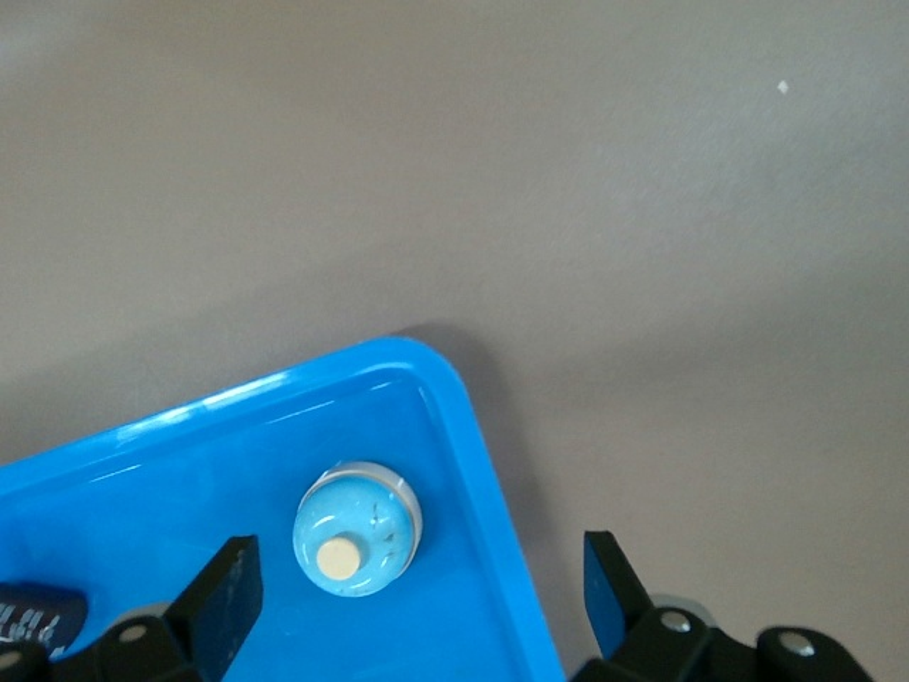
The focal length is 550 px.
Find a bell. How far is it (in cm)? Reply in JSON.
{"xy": [354, 529], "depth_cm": 25.8}
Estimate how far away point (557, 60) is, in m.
0.262
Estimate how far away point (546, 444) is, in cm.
28.0
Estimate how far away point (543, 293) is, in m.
0.273
